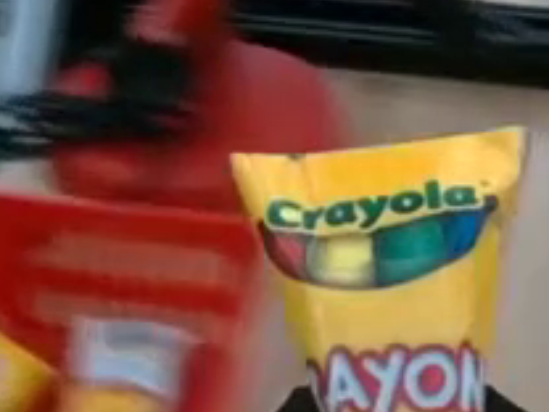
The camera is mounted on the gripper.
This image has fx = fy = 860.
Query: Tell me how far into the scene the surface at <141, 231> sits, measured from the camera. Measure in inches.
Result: About 11.8 in
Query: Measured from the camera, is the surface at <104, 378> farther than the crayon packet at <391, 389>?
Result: Yep
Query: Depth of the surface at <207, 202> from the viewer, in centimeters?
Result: About 37.1 cm
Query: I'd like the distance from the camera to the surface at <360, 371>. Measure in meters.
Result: About 0.085 m
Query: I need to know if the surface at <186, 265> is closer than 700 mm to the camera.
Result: Yep
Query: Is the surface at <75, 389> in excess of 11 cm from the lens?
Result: Yep
